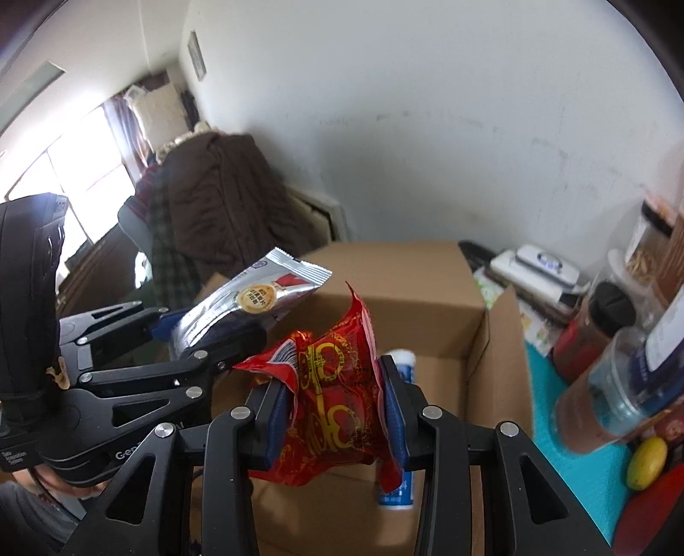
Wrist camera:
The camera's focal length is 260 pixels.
<question>Report the point-to-point distance between the surface at <352, 267> and the surface at <346, 189>.
1: 27.7 cm
2: 44.6 cm</question>
<answer>2: 44.6 cm</answer>
<question>Distance from camera: which is greater, the surface at <346, 189> or the surface at <336, 97>?
1: the surface at <336, 97>
2: the surface at <346, 189></question>
<answer>2: the surface at <346, 189></answer>
<question>Which is nearest the camera out of the surface at <351, 92> and the surface at <260, 168>?
1: the surface at <260, 168>
2: the surface at <351, 92></question>
<answer>2: the surface at <351, 92></answer>
<question>Find the distance between the surface at <352, 267> and the camera.
1: 30.9 cm
2: 17.4 cm</question>
<answer>1: 30.9 cm</answer>
<question>Depth estimate for the surface at <418, 279>, please.
1: 38.6 cm
2: 25.4 cm</question>
<answer>2: 25.4 cm</answer>
<question>Not the pixel distance, the real one: how far is the surface at <418, 279> from the surface at <351, 92>?
1: 27.9 cm
2: 44.5 cm
3: 71.0 cm</question>
<answer>2: 44.5 cm</answer>
